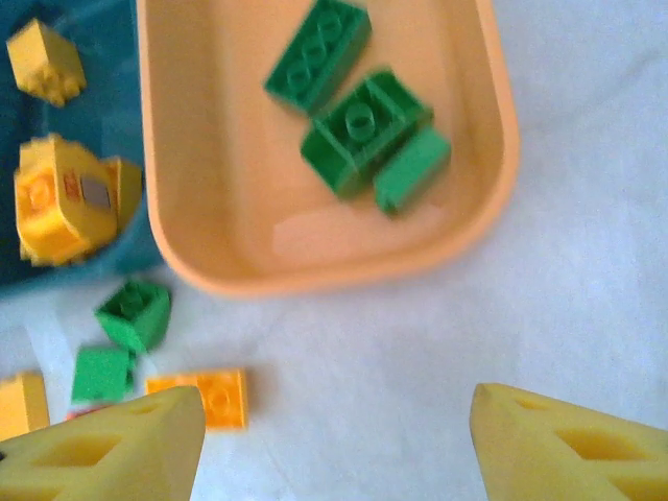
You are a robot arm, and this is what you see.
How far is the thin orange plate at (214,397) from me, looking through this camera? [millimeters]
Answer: 226 mm
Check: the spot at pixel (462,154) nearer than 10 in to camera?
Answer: Yes
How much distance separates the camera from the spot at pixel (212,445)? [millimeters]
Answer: 245 mm
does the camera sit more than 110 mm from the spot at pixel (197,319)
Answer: Yes
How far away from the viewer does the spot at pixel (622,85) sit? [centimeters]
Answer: 20.1 cm
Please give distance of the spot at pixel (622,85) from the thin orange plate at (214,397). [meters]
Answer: 0.265 m
